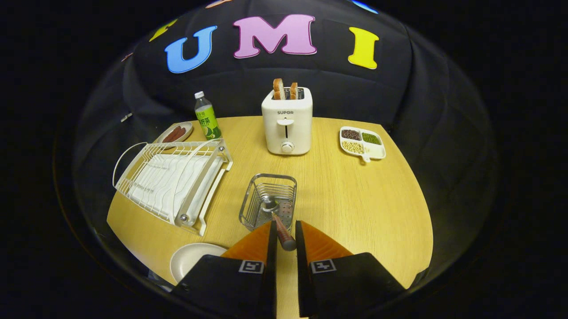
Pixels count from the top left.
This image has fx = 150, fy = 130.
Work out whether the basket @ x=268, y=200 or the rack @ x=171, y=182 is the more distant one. the rack
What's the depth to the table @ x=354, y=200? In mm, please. 307 millimetres
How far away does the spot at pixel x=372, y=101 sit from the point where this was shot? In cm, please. 61.2 centimetres
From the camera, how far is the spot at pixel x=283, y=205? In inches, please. 11.5 inches
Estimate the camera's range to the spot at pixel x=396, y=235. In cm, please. 22.5 centimetres
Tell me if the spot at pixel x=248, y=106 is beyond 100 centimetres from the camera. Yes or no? no
